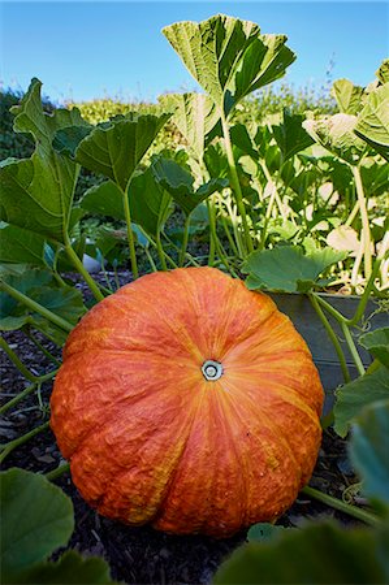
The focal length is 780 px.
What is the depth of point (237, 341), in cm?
140.4
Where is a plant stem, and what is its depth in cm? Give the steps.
Position in the image: (236, 181)
Edge pixels: (221, 111), (250, 251)
Size in pixels = sqrt((250 - 221)^2 + (251 - 111)^2) = 143 px
Real size ≈ 30.9 cm
Depth = focal length * real size / size in pixels = 780 * 30.9 / 143 = 168.5 cm
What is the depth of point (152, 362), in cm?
133.3
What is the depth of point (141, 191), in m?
1.64
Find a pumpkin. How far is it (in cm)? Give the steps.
Position in the image: (189, 406)
Edge pixels: (72, 333), (308, 476)
Size in pixels = sqrt((308 - 72)^2 + (476 - 333)^2) = 276 px
Real size ≈ 47.1 cm
Depth = focal length * real size / size in pixels = 780 * 47.1 / 276 = 133.1 cm
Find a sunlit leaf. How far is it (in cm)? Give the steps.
Position in the image: (229, 56)
Edge pixels: (164, 34), (284, 72)
Size in pixels = sqrt((284 - 164)^2 + (72 - 34)^2) = 126 px
Real size ≈ 25.4 cm
Depth = focal length * real size / size in pixels = 780 * 25.4 / 126 = 157.2 cm
